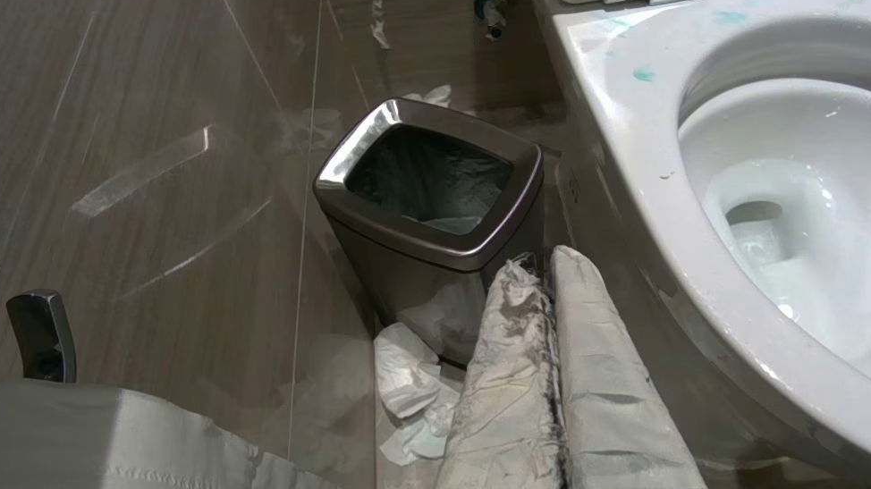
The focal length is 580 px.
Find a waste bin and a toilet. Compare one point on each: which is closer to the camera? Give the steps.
Waste bin: pixel (429, 181), depth ~ 75.9 cm
Toilet: pixel (811, 164), depth ~ 60.7 cm
Depths: 60.7 < 75.9
Closer: toilet
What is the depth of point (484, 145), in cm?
68.2
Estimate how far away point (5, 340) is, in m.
0.243
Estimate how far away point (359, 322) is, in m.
0.829
